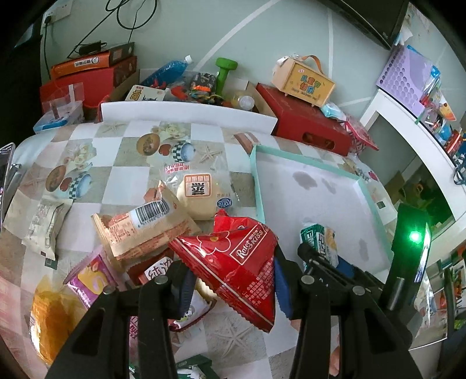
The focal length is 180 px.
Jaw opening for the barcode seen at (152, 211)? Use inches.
0.6
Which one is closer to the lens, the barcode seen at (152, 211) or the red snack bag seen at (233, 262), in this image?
red snack bag
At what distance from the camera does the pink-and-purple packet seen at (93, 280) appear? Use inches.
4.4
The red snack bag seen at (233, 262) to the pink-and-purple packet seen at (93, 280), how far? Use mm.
131
